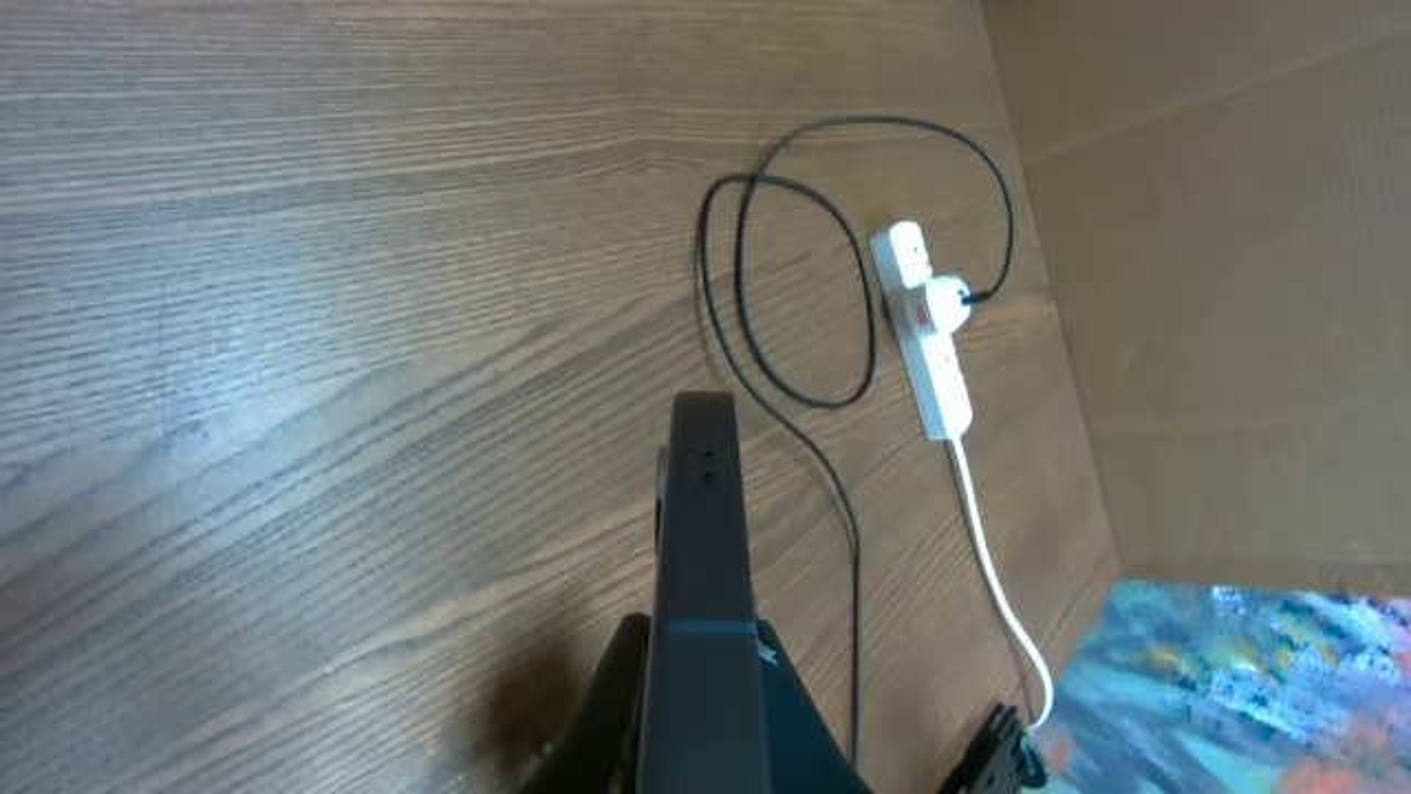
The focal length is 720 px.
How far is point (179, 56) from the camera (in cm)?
31.1
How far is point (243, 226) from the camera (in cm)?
32.0
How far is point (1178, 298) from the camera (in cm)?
86.1
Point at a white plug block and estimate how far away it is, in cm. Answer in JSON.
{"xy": [929, 309], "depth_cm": 62.9}
